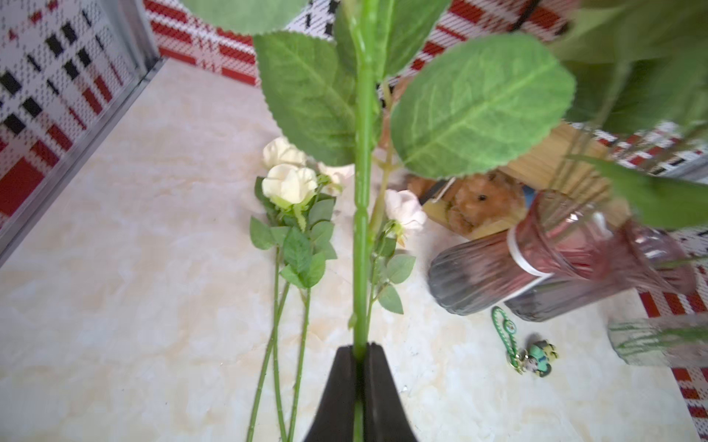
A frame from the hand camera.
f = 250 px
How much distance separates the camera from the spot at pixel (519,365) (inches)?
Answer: 15.9 inches
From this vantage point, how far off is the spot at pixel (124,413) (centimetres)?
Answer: 25.6 centimetres
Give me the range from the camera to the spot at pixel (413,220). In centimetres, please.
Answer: 42.7 centimetres
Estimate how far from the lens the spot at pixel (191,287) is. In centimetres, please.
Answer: 32.3 centimetres
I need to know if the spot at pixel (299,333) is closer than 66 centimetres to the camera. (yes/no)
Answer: yes
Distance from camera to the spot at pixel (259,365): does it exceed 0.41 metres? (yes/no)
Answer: no
